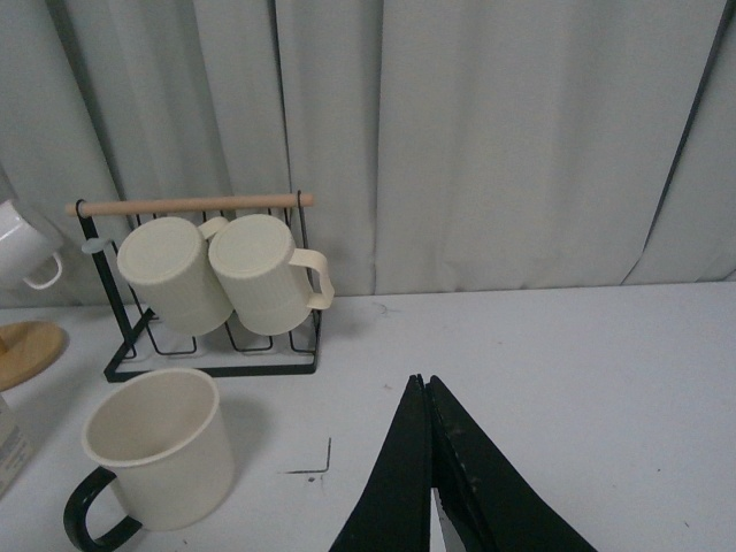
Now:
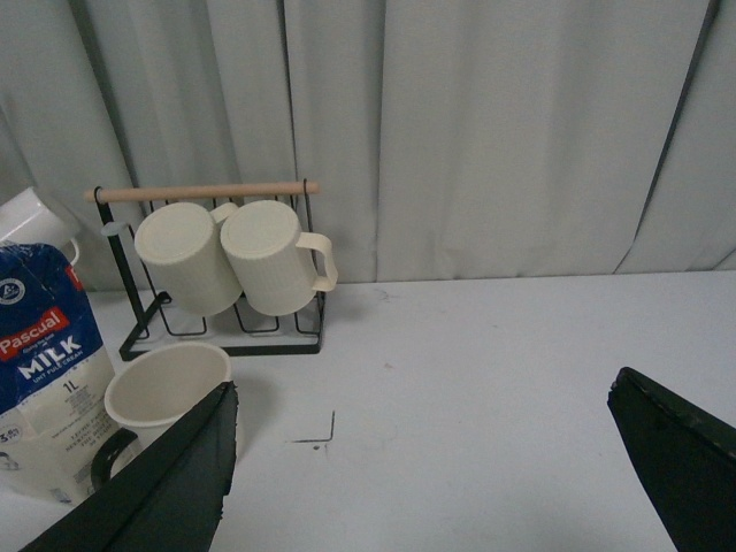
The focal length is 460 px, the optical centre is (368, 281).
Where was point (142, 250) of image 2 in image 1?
[125, 269]
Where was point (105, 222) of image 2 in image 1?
[87, 237]
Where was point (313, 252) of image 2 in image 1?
[307, 269]
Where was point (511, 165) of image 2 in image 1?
[515, 173]
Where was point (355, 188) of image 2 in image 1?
[352, 198]
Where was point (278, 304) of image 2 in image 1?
[271, 323]
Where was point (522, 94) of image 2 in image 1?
[528, 100]
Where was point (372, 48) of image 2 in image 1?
[368, 53]
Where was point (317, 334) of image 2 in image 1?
[313, 352]
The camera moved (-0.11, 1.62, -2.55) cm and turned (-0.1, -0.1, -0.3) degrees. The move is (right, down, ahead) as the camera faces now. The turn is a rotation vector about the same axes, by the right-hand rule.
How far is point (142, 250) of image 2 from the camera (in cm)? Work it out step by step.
In image 1: (125, 269)
Lens distortion: small
Without the rotation = (125, 269) rotated by (0.1, 0.1, 0.3) degrees = (126, 267)
Parallax in y = 267 - 250 = 17 px
Pixels from centre = 267 - 281 = -14 px
Depth = (focal length × move down - pixels from centre × move ahead) / parallax = (460 × 1.62 - (-14) × (-2.55)) / 17 = (745.2 - 35.7) / 17 = 709.5 / 17 = 41.7 cm
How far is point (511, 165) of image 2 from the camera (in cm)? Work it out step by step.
In image 1: (515, 173)
Lens distortion: small
Without the rotation = (515, 173) rotated by (0.1, 0.1, 0.3) degrees = (517, 173)
Parallax in y = 173 - 165 = 8 px, too small to triangulate
Depth ≈ 53.1 cm
